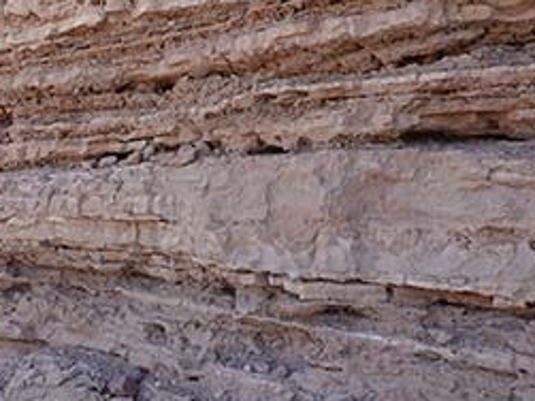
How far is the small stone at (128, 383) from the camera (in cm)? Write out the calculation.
Edge pixels: (109, 384), (141, 384)
Physical span: about 18.0 cm
Span in the image = 141 - 109 = 32 px
Focal length: about 720 px
Depth = focal length * physical span / span in the image = 720 * 18.0 / 32 = 405.0 cm
